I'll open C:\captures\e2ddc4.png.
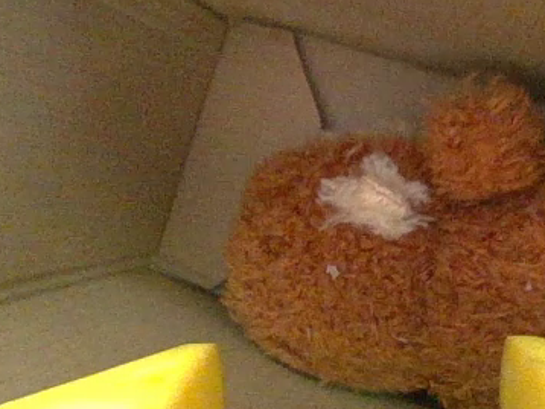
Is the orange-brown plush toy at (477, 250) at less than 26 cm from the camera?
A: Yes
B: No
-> A
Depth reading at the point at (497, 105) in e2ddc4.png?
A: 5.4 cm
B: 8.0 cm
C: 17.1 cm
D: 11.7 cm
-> C
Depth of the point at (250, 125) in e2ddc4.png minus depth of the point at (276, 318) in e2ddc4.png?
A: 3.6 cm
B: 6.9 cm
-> B
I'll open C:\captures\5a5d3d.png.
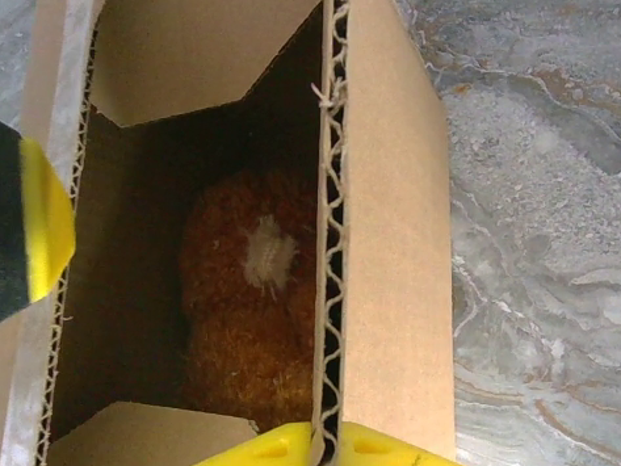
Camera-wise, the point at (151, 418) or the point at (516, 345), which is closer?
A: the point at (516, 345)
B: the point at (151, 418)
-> B
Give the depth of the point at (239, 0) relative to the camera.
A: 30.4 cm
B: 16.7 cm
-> B
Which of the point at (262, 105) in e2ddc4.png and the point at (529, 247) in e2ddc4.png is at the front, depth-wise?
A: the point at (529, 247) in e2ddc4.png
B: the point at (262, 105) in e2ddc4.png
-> A
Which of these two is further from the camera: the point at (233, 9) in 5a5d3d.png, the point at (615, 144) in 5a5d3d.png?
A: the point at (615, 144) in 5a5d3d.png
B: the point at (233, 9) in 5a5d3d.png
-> A
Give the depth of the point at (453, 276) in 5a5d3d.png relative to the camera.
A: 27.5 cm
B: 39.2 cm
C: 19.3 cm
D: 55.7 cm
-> A
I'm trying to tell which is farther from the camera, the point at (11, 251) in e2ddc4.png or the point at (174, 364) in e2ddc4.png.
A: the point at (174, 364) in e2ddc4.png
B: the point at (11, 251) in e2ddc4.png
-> B
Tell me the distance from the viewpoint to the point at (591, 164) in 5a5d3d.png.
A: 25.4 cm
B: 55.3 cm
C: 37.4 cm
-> A
